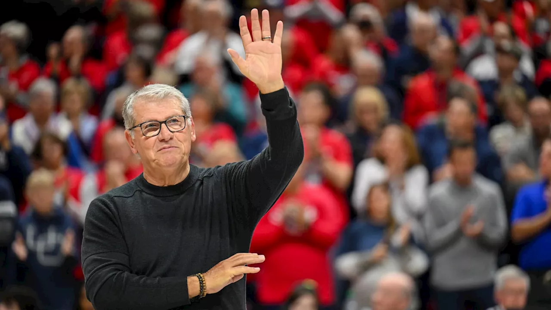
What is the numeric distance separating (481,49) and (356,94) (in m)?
2.41

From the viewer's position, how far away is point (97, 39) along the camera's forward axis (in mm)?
18437

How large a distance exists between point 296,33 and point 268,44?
38.0ft

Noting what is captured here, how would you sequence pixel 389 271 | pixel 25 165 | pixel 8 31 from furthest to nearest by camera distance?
pixel 8 31, pixel 25 165, pixel 389 271

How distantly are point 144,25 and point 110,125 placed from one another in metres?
2.36

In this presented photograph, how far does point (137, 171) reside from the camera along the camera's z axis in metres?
13.2

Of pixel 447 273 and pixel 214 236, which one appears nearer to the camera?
pixel 214 236

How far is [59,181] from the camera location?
13391mm

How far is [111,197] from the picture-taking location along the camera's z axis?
4.99 meters

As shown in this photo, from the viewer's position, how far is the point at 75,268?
12.6 metres

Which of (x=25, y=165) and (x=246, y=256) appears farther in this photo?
(x=25, y=165)

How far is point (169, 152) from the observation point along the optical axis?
4906 mm

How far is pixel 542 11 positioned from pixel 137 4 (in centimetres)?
429

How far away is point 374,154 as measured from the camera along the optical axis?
42.7 ft

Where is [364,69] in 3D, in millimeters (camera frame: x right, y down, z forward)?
(802, -771, 14523)

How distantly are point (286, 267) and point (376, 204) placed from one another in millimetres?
808

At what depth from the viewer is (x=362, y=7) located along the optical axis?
55.5 feet

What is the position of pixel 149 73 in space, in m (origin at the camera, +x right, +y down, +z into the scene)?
(-1.24, -0.80, 15.83)

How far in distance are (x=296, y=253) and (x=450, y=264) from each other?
1176mm

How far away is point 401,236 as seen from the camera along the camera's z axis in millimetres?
11562

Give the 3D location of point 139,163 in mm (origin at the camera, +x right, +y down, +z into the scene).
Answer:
(-1119, 72, 13219)

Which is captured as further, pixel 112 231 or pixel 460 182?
pixel 460 182

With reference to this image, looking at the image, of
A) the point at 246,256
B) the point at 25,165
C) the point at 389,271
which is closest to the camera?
the point at 246,256
